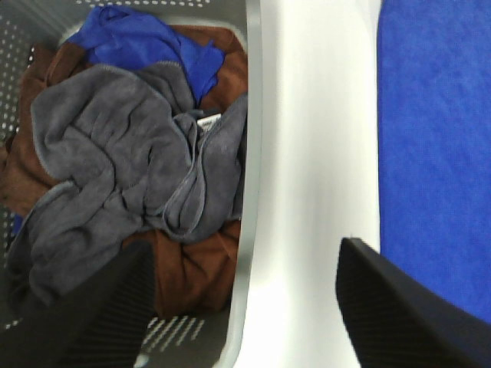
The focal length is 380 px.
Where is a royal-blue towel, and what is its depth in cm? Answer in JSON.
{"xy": [123, 37], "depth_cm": 42.1}
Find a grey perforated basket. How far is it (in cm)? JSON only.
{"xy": [185, 340], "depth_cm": 31.1}
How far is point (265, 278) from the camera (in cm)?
41.5
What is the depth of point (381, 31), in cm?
44.0
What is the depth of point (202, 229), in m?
0.374
